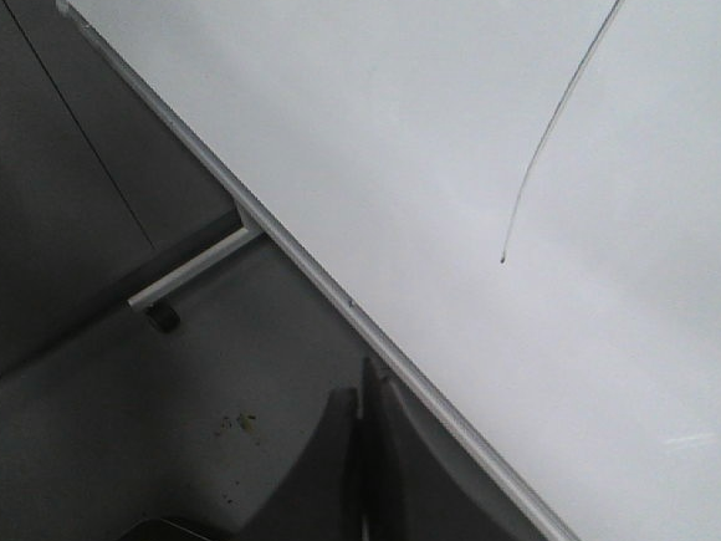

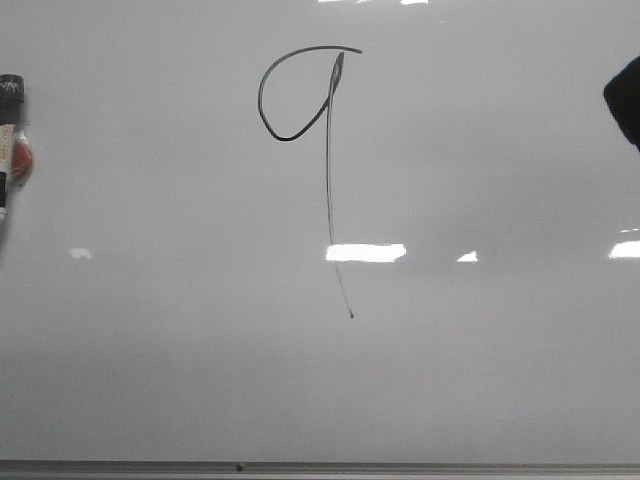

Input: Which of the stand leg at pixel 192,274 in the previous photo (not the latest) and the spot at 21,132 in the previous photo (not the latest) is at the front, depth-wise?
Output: the spot at 21,132 in the previous photo (not the latest)
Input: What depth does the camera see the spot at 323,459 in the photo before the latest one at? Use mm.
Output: 86 millimetres
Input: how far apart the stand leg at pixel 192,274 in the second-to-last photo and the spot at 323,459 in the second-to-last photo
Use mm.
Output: 1227 millimetres
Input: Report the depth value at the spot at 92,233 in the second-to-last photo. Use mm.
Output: 1080 millimetres
